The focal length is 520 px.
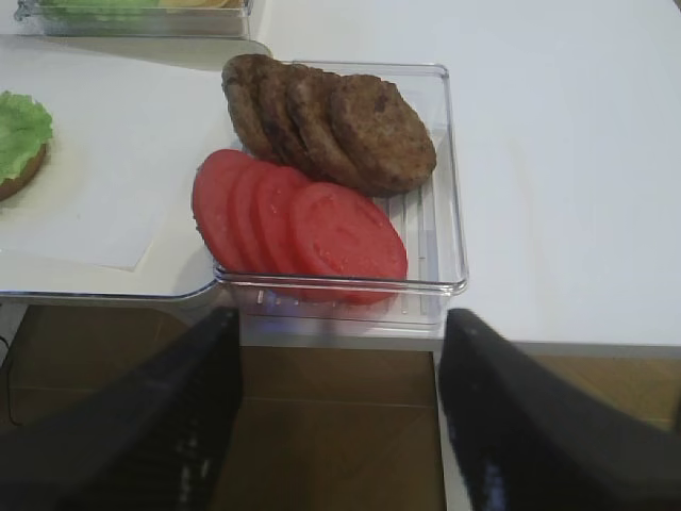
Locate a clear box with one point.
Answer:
(452, 256)

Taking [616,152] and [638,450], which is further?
[616,152]

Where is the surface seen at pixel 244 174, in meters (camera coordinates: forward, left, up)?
(0.290, 0.056, 0.037)

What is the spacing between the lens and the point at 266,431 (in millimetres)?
1069

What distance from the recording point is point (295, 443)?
1056 millimetres

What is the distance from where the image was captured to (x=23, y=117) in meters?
0.381

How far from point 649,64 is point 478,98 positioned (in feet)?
0.548

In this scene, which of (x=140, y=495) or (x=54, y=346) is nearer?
(x=140, y=495)

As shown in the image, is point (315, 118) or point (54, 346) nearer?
point (315, 118)

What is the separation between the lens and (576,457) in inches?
2.36

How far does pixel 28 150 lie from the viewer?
353 millimetres

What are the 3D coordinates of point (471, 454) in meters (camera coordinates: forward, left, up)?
(0.101, -0.025, -0.041)

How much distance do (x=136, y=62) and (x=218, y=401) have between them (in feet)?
1.367

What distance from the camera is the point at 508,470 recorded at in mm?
81

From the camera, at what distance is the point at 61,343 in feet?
3.741

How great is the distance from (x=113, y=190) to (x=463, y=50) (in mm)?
321

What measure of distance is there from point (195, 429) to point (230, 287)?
191mm

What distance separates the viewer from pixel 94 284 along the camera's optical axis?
1.040ft
